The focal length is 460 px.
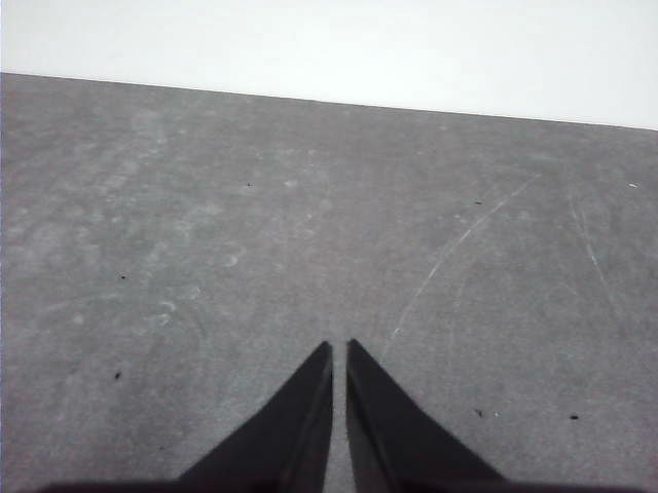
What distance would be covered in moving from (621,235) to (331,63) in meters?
0.44

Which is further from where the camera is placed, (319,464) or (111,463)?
(111,463)

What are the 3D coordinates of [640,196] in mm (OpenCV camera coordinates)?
(332, -53, 511)

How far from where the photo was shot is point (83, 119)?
21.97 inches

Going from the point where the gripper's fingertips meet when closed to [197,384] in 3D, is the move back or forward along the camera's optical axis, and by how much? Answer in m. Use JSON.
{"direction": "forward", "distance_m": 0.130}

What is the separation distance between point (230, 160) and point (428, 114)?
0.33 metres

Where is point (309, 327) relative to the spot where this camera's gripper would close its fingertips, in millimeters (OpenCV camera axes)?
(-19, 24, 176)

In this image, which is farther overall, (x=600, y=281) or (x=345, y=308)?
(x=600, y=281)

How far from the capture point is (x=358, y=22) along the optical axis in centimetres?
63.3

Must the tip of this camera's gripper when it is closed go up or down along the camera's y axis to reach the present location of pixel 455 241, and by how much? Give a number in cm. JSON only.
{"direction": "up", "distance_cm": 3.2}

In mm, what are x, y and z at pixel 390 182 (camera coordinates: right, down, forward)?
(56, -66, 489)

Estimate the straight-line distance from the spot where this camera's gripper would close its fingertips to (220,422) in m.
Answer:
0.14

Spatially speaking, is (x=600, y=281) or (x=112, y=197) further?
(x=112, y=197)

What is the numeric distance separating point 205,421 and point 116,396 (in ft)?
0.16

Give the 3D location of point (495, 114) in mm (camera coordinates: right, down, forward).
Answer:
(239, -198, 704)

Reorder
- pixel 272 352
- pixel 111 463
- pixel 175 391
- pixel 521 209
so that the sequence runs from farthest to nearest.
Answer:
pixel 521 209 > pixel 272 352 > pixel 175 391 > pixel 111 463

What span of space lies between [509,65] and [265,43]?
345 millimetres

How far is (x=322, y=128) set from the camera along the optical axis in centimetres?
60.6

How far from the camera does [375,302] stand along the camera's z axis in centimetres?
32.4

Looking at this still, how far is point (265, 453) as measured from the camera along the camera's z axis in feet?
0.24

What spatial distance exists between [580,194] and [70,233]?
19.28 inches

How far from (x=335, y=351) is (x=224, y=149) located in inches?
12.60

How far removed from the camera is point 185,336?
28.2cm

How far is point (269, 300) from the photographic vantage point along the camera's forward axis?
0.32 metres

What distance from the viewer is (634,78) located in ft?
2.18

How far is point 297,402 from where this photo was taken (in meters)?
0.09

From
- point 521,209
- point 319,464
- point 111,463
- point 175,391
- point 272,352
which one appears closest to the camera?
point 319,464
